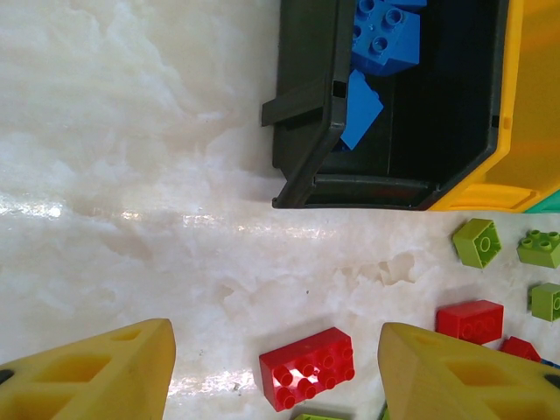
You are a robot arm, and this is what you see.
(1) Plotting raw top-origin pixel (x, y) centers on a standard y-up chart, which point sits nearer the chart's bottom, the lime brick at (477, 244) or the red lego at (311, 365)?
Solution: the lime brick
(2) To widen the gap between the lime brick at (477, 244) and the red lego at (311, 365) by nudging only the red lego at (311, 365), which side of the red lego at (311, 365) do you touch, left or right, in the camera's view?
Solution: right
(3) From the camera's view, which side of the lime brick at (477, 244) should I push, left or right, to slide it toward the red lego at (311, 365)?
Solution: right
